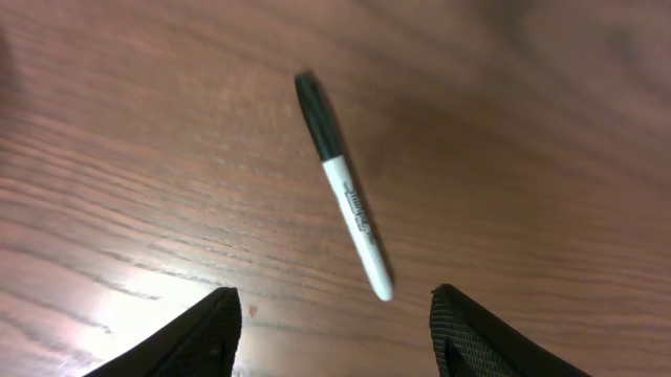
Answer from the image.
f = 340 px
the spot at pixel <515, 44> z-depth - 20.3cm
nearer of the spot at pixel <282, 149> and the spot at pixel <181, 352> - the spot at pixel <181, 352>
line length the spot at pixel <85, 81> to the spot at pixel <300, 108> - 12.0cm
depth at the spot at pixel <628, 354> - 21.2cm
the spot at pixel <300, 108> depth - 19.6cm
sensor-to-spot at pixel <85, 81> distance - 18.8cm
